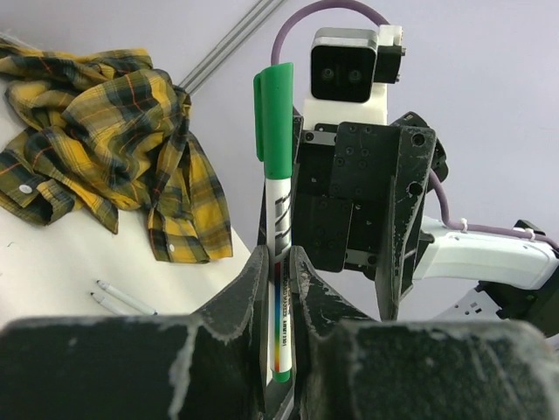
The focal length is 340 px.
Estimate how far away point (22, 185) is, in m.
0.39
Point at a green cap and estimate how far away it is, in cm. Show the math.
Position in the image: (274, 80)
Edges: (273, 66), (273, 178)
Span in pixels = 178 - 66 = 112 px
True span ≈ 3.9 cm
Distance from the camera = focal length * true span / span in pixels = 340 * 3.9 / 112 = 11.8 cm
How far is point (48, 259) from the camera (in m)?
0.37
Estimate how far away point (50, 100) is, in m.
0.46
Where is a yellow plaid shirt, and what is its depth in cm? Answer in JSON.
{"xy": [107, 144], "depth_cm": 45.4}
